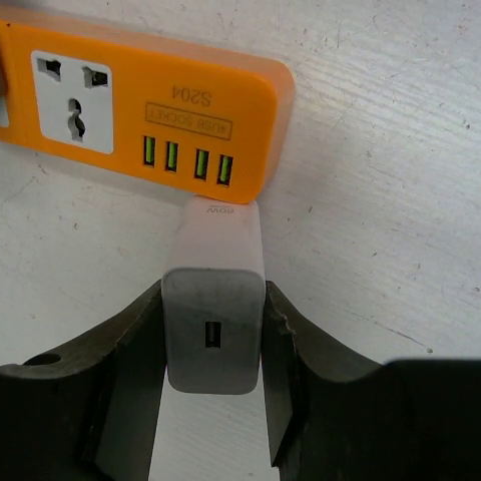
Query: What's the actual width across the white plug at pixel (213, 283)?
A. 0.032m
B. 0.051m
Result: A. 0.032m
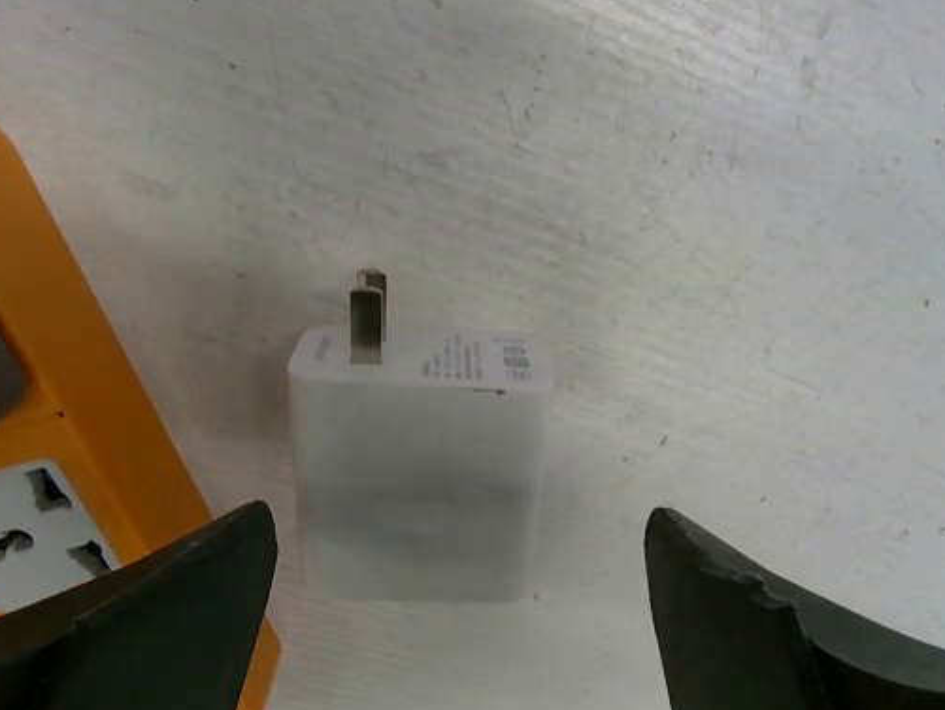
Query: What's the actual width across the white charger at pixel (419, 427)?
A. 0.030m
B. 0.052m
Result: B. 0.052m
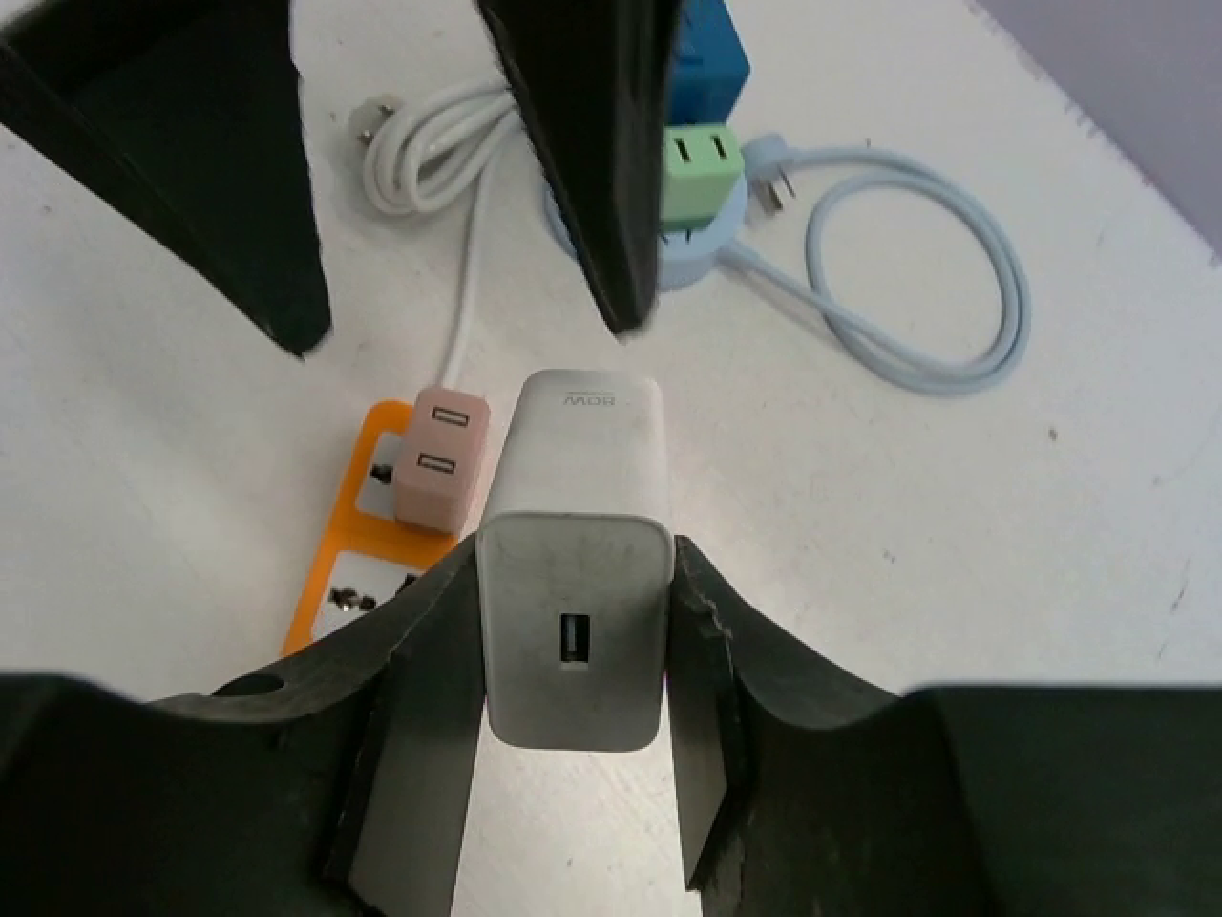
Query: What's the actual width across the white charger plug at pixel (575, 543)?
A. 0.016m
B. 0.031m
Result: B. 0.031m
